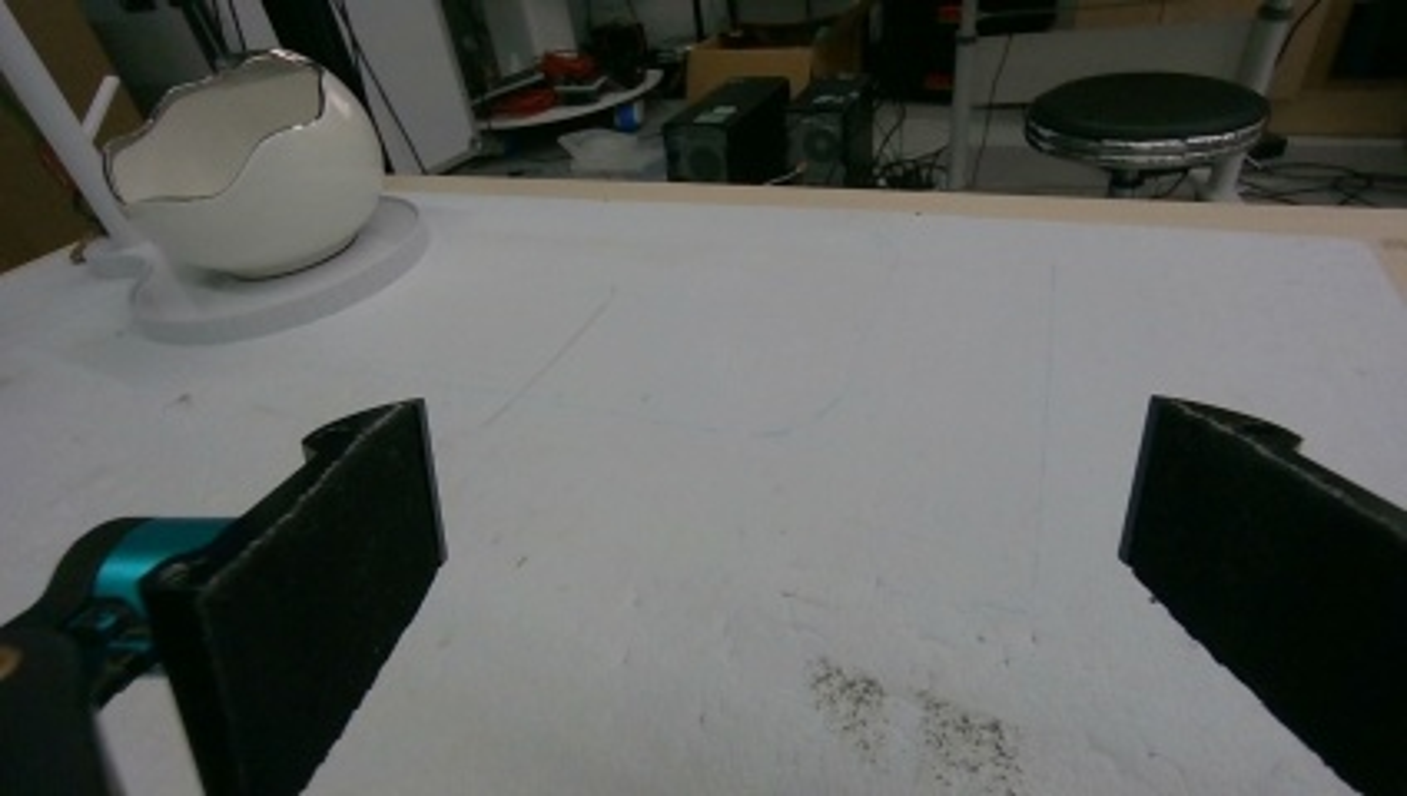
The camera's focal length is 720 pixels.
[request] What is the depth value of the egg-shaped white bowl near (247, 177)?
[A] 63.1 cm
[B] 35.4 cm
[reply] B
[request] 8 cm wide hole, the egg-shaped white bowl near (247, 177) pass or not
[A] Yes
[B] No
[reply] B
